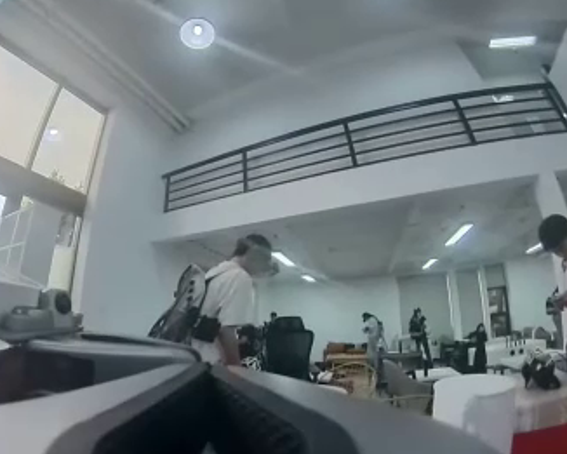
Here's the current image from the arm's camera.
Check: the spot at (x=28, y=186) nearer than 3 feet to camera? No
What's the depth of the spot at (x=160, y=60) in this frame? 11.7 feet
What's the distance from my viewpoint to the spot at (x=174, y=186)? 13.8 feet
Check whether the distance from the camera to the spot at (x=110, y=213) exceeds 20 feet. No
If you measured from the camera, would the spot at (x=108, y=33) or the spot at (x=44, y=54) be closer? The spot at (x=44, y=54)
